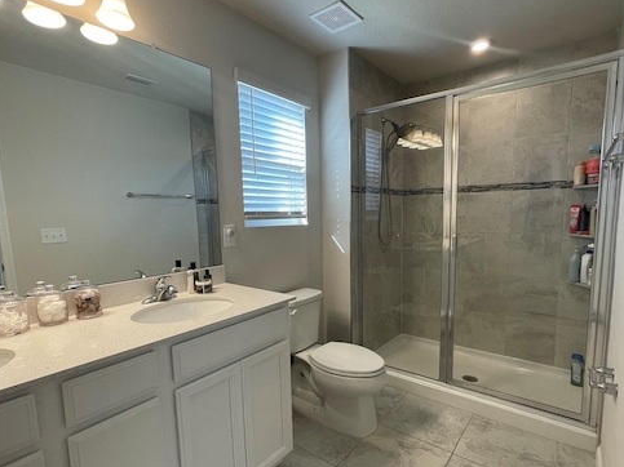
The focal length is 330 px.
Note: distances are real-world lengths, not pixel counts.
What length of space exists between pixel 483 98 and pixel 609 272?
5.11 feet

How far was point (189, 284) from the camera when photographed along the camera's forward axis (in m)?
1.74

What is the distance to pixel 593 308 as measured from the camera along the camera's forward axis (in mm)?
1673

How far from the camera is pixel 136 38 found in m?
1.59

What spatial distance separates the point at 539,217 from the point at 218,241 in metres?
2.25

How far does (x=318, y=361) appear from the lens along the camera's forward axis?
6.15ft

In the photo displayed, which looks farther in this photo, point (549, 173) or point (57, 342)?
point (549, 173)

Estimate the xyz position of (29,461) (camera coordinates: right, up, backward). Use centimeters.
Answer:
(-70, -57, -82)

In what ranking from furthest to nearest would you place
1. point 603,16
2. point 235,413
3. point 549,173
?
point 549,173 > point 603,16 > point 235,413

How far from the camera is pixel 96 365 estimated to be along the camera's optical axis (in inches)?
36.7

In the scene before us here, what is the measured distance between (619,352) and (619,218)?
2.20 ft

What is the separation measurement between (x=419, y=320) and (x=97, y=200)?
8.43 feet

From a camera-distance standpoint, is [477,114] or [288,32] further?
[477,114]

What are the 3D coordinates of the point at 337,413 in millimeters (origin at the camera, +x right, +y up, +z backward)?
(156, -1069, -1887)

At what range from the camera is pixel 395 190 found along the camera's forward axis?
289 centimetres

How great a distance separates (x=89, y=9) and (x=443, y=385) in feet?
9.12

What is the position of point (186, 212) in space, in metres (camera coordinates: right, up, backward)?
(-0.64, 0.10, -1.75)

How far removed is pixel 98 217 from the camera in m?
1.45

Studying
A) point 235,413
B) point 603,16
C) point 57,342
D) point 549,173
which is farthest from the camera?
point 549,173

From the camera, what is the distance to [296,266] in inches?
92.8

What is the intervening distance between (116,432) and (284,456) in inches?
34.0

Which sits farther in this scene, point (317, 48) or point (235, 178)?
point (317, 48)

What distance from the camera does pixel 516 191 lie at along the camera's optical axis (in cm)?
246
